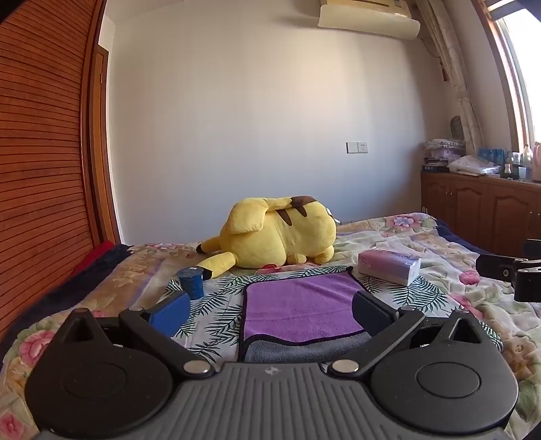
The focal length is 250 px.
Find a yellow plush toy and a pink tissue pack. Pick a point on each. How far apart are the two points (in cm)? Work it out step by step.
Yellow plush toy: pixel (262, 233), depth ≈ 75.0 cm
Pink tissue pack: pixel (391, 266), depth ≈ 54.9 cm
Gap across the image ≈ 32.5 cm
Depth gap = 75.0 - 54.9 = 20.1 cm
Distance = √(gap across the image² + depth gap²) = √(32.5² + 20.1²) = 38.2 cm
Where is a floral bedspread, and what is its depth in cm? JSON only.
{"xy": [139, 280], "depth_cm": 65.6}
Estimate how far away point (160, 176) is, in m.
1.659
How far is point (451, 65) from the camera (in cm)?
119.8
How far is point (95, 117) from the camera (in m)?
1.348
